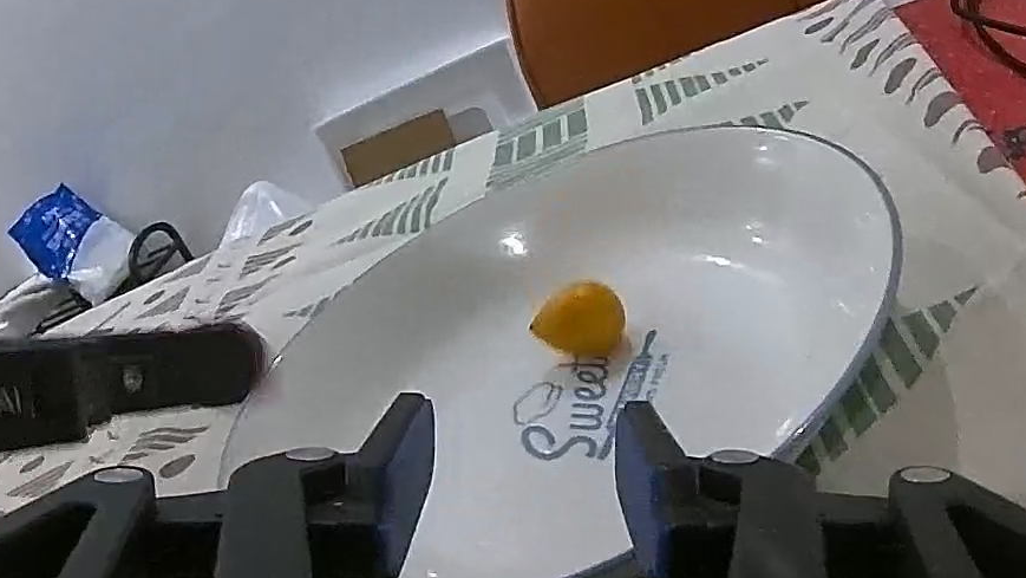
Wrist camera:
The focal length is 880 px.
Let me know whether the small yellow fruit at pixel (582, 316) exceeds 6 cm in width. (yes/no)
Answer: No.
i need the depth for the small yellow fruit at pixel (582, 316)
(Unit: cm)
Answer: 26.9
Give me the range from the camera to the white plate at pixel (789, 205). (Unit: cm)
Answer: 25.7
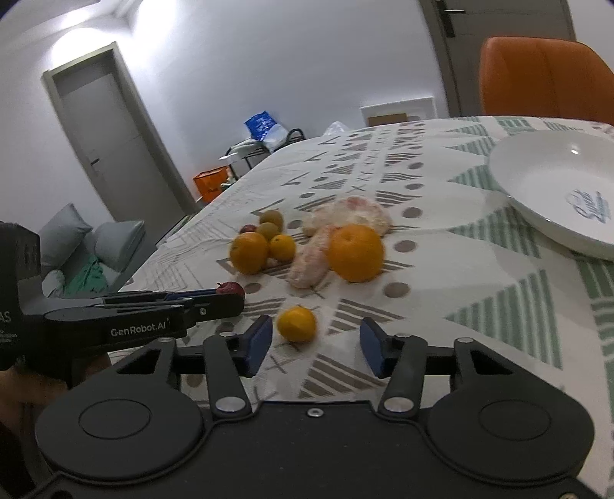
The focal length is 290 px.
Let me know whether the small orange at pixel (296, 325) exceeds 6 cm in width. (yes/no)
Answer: No.
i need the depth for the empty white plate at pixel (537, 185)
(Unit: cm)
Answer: 20.9
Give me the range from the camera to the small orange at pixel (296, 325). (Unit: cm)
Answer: 17.8
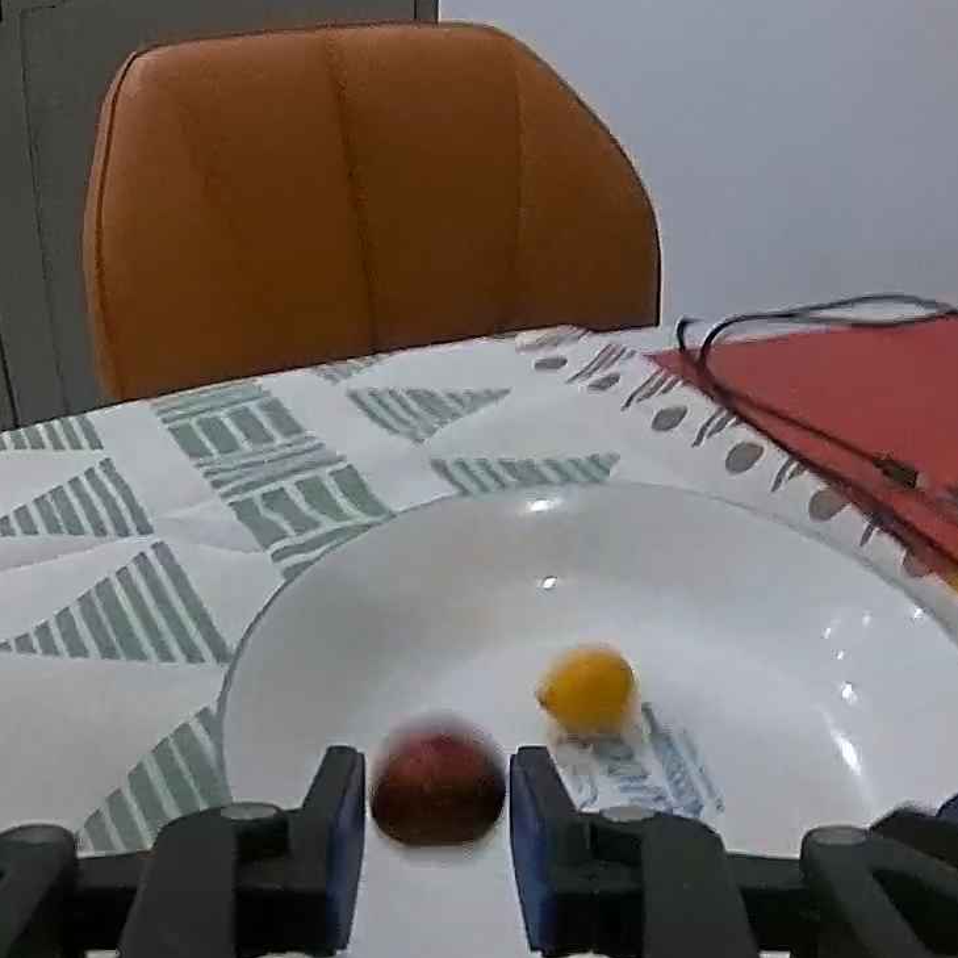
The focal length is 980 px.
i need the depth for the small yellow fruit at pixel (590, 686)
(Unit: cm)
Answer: 26.8
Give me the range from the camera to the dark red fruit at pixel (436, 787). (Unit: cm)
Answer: 14.4
